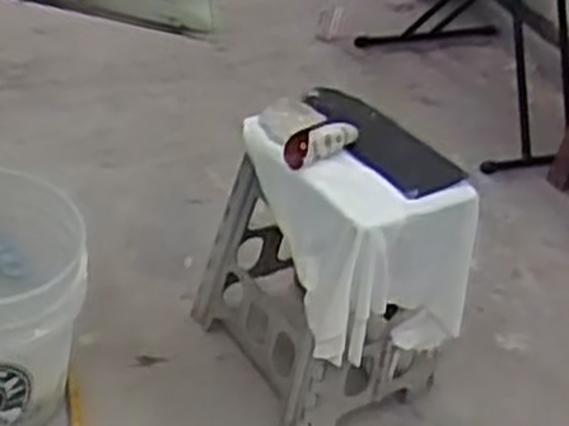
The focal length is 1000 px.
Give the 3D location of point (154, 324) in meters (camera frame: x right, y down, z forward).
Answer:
(-0.219, 0.189, 1.668)

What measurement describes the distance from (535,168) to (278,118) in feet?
3.200

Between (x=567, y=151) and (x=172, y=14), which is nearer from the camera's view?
(x=172, y=14)

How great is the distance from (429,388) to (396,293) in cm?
28.7

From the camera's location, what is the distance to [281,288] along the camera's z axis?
176.0 cm

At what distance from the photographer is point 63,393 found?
1435mm

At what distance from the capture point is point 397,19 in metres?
2.739

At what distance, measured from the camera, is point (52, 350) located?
1.347 meters

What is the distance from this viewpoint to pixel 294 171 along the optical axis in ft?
4.536

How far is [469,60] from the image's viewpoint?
2630 mm

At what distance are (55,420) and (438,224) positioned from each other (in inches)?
24.46

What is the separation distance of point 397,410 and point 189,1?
779mm

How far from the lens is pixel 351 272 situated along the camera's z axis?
1.312 metres

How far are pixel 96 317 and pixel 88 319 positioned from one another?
0.020 metres

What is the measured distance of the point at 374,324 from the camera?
4.765 feet

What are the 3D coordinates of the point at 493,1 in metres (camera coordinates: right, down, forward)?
(0.546, -0.554, 2.668)

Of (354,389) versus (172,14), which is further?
(172,14)

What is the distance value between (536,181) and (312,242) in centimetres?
103.6

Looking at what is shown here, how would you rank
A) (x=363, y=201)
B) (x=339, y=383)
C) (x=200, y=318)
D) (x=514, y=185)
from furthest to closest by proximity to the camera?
(x=514, y=185)
(x=200, y=318)
(x=339, y=383)
(x=363, y=201)

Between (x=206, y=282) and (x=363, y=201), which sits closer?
(x=363, y=201)

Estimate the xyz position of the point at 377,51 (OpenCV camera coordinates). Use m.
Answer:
(0.251, -0.439, 2.740)

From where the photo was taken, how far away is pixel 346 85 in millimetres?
2694

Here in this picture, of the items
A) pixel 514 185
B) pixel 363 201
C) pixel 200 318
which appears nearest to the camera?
pixel 363 201
